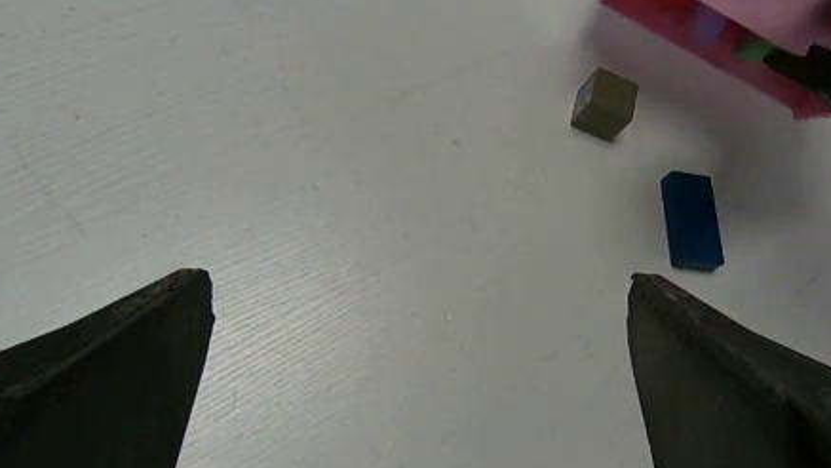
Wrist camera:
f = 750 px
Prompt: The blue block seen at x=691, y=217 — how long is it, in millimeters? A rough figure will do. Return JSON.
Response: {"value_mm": 62}

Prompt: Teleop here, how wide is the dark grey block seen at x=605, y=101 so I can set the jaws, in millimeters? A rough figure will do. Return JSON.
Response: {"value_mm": 38}

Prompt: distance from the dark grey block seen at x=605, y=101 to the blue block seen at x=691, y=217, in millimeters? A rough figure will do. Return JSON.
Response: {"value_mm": 88}

